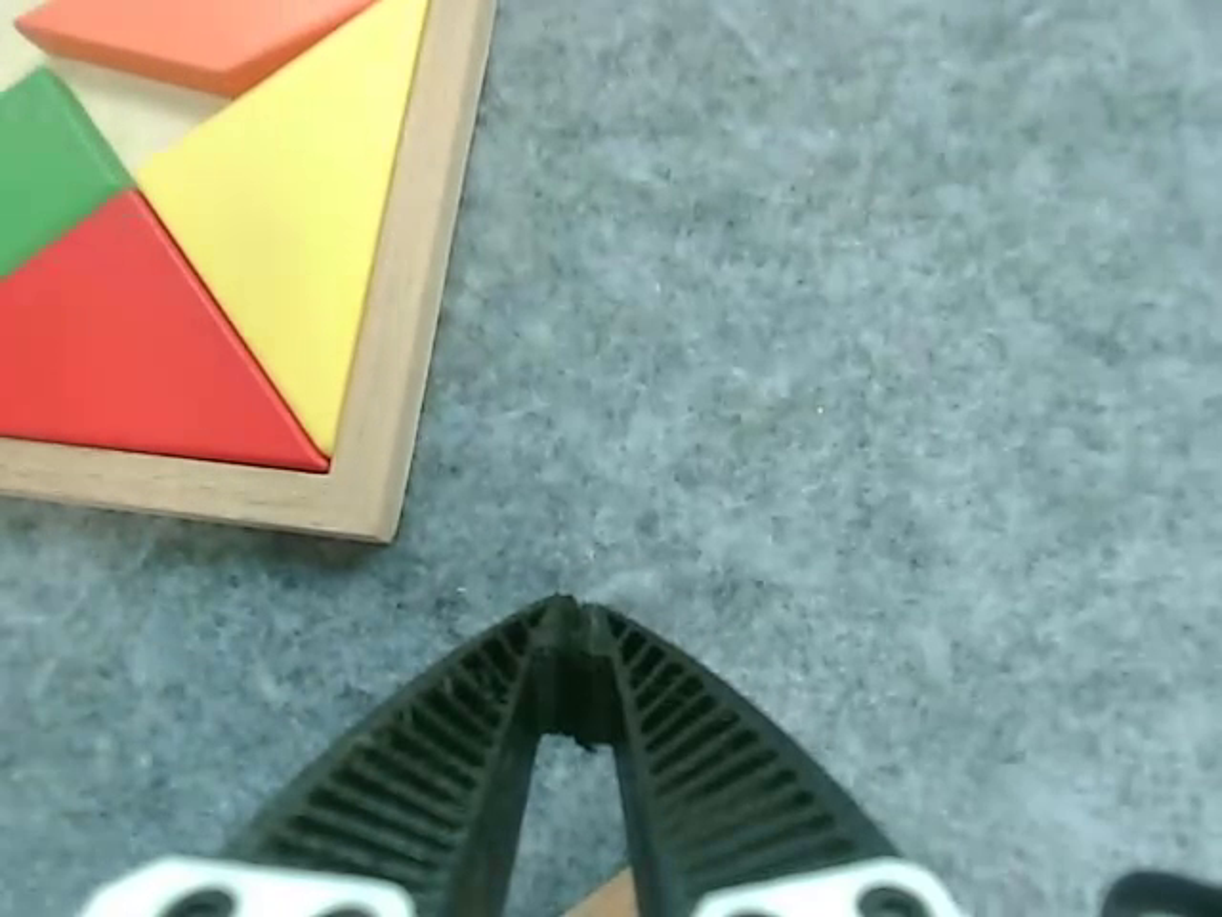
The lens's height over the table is 14.4 centimeters.
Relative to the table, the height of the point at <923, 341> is 0.0 centimeters.
